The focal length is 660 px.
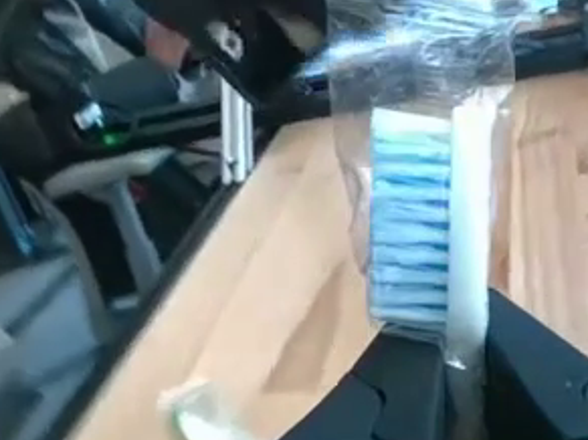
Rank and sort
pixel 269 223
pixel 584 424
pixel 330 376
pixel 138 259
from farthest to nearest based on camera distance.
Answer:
pixel 138 259 → pixel 269 223 → pixel 330 376 → pixel 584 424

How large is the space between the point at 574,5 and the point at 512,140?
0.255 m

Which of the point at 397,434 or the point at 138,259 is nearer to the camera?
the point at 397,434

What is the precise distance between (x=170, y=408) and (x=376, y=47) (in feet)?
0.959

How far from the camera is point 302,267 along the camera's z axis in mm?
424

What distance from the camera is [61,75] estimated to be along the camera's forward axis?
705 mm

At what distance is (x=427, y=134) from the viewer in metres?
0.086

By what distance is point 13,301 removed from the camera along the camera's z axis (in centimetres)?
240.6

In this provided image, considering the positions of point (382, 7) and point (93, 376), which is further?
point (93, 376)

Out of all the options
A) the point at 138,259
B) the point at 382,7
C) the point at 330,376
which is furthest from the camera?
the point at 138,259

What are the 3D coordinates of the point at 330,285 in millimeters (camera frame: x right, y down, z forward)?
(23, 39, 396)

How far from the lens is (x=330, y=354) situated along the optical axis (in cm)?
34.5

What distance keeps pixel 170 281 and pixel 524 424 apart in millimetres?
417

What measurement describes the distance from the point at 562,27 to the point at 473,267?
583mm

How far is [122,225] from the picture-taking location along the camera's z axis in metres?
1.188

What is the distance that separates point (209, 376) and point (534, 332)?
302 mm

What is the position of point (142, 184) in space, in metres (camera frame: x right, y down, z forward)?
(-0.261, -0.064, 1.205)

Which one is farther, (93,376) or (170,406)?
(93,376)

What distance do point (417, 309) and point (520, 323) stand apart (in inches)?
0.57

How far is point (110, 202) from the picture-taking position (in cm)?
117.0

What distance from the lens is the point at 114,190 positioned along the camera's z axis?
1158 mm

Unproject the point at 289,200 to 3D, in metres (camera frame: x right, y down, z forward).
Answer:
(-0.001, -0.015, 0.509)

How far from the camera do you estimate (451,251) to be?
0.083 metres
